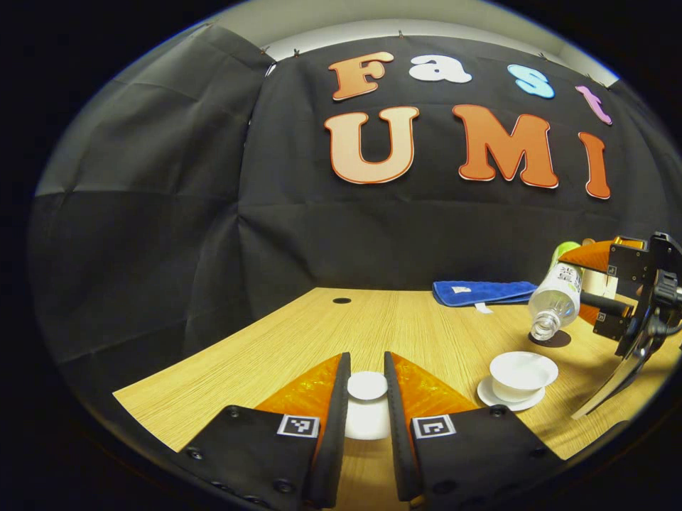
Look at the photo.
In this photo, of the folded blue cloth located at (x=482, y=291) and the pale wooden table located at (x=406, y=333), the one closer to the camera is the pale wooden table.
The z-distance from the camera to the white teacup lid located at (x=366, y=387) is 100 millimeters.
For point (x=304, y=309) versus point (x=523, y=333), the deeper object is point (x=304, y=309).
